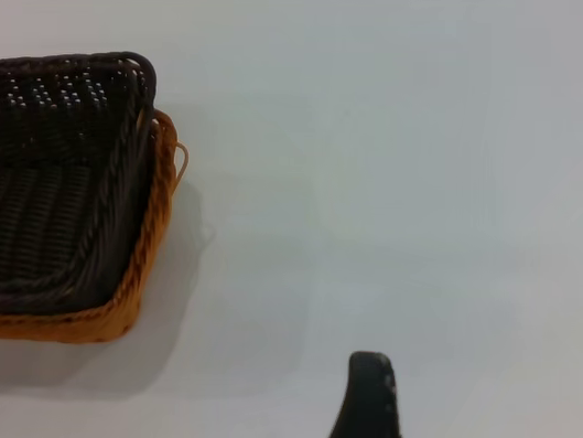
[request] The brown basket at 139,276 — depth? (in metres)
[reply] Around 0.462 metres
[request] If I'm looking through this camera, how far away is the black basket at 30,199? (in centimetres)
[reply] Around 55.6 centimetres
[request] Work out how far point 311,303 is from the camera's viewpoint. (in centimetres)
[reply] Around 52.2 centimetres
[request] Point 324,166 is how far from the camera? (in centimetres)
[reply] Around 59.5 centimetres
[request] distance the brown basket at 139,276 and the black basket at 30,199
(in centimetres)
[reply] Around 15.5 centimetres
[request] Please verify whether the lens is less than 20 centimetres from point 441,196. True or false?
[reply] False
